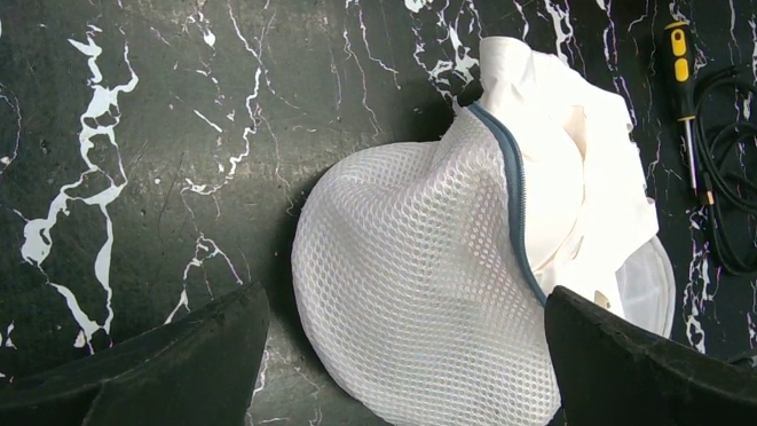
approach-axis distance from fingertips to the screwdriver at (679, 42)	31.7 centimeters.
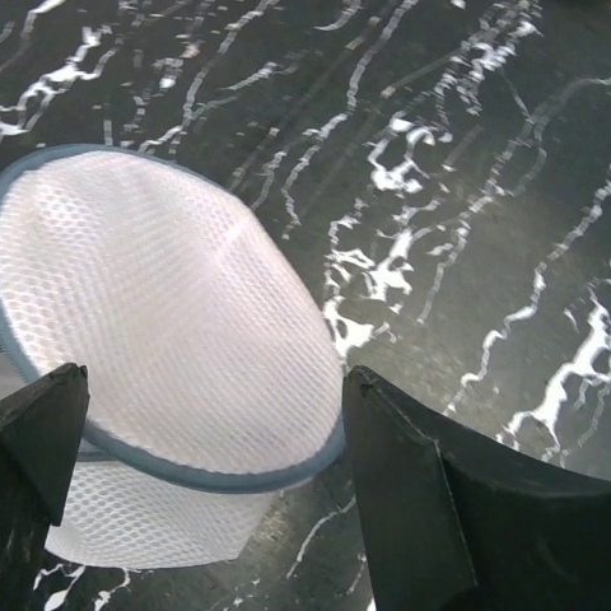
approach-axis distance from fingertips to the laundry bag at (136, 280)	5.9 centimeters.
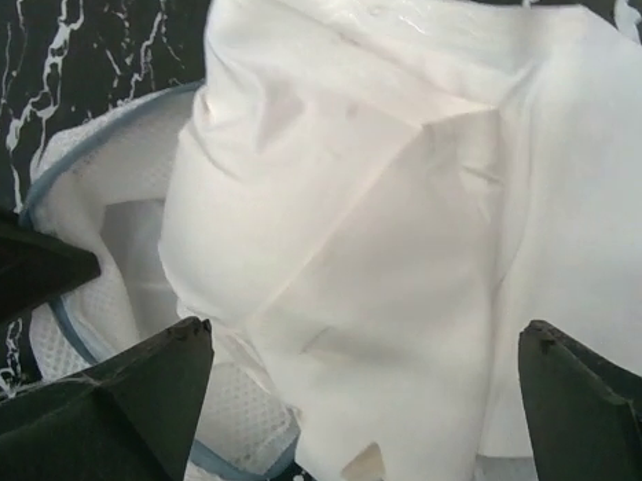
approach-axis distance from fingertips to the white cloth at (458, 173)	7.1 centimeters.
